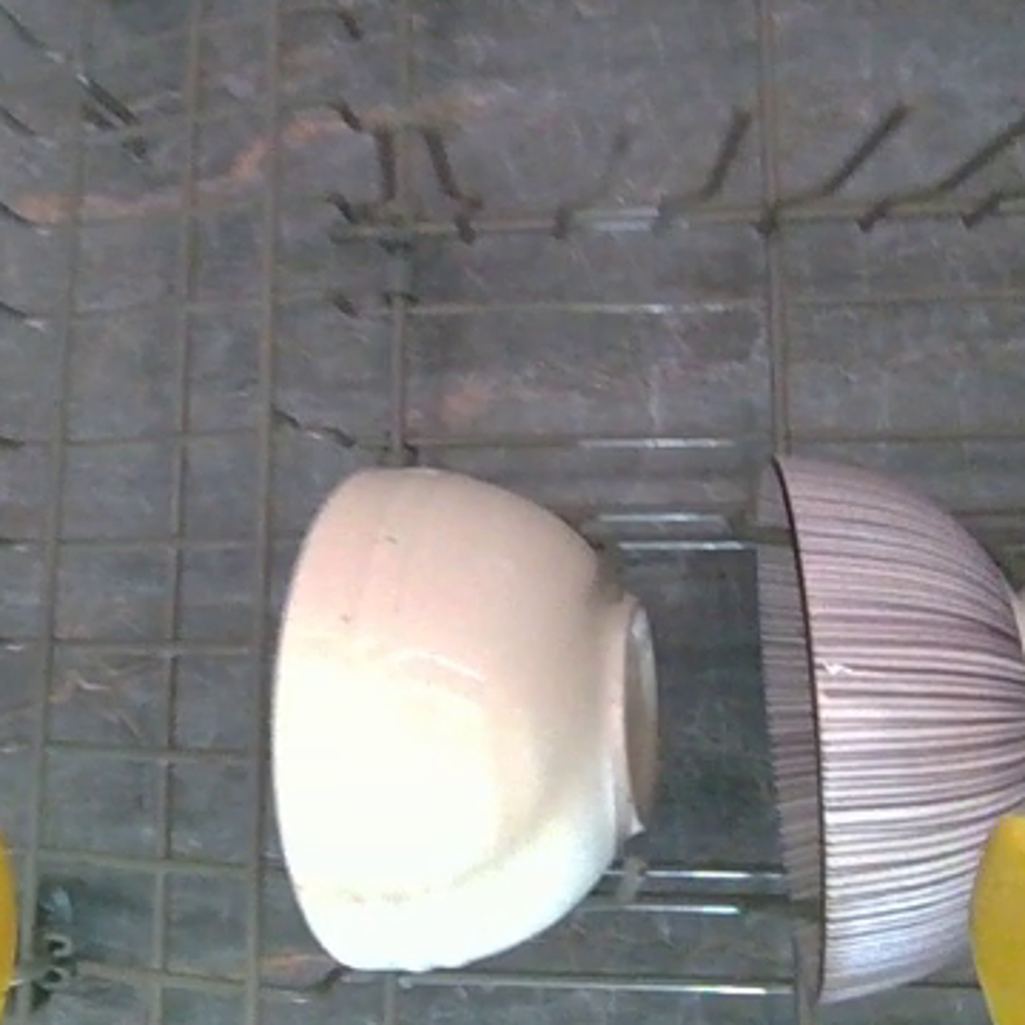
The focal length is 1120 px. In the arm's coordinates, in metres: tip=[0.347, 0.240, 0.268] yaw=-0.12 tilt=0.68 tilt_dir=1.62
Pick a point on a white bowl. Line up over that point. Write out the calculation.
White bowl: pixel (465, 693)
Spot straight below the gripper: (579, 769)
Gap right in the image ~ -0.021 m
Gap up in the image ~ 0.015 m
Image right, in the arm's axes = (cos(yaw), sin(yaw)) = (cos(-0.12), sin(-0.12)) = (0.993, -0.120)
Image up, in the arm's axes = (-sin(yaw), cos(yaw)) = (0.120, 0.993)
Move = gap right * image right + gap up * image up = -0.021 * (0.993, -0.120) + 0.015 * (0.120, 0.993) = (-0.019, 0.017) m
Goal = tip + move = (0.347, 0.240) + (-0.019, 0.017) = (0.328, 0.257) m
Distance to move = sqrt((-0.019)**2 + 0.017**2) = 0.025 m
Lined up before moving (within 0.02 m)? 0.025 >= 0.02, so no
